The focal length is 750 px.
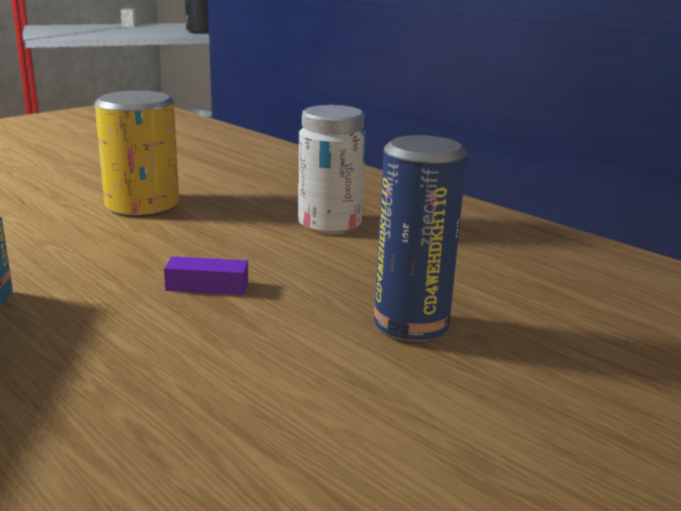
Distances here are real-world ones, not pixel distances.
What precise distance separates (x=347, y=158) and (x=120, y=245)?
216 mm

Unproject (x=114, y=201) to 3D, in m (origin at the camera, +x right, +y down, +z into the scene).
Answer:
(-0.219, -0.053, 0.715)

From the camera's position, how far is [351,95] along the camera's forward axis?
1093mm

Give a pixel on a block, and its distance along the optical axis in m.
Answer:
(206, 275), 0.568 m

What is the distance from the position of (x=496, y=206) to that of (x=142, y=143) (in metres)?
0.363

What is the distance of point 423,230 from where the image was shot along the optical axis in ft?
1.565

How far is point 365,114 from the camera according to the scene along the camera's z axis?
1082 mm

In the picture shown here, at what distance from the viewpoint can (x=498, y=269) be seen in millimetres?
635

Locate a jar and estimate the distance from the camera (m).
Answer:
(331, 168), 0.664 m

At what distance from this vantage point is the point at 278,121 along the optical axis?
1.226 meters

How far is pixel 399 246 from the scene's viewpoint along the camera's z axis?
1.594 ft

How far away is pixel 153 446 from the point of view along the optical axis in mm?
401

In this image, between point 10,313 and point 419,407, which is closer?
point 419,407

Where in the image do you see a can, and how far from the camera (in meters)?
(419, 236), 0.479 meters

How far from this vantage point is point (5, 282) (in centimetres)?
54.8

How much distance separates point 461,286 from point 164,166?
308 millimetres

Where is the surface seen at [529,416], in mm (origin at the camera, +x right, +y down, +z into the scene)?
(110, 94, 441)

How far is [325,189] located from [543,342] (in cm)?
24.5
